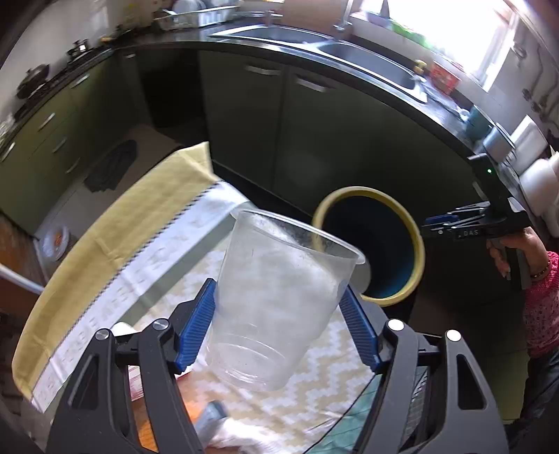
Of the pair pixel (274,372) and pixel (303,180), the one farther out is pixel (303,180).
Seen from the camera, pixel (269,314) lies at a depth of 9.1 centimetres.
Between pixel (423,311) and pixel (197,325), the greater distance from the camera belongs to pixel (423,311).
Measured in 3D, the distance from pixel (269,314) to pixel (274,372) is 3.9 centimetres.
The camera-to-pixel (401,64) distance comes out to 59.5 centimetres.
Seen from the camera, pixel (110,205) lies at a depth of 106.7 centimetres.
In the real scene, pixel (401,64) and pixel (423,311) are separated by 125.3 centimetres, point to point.
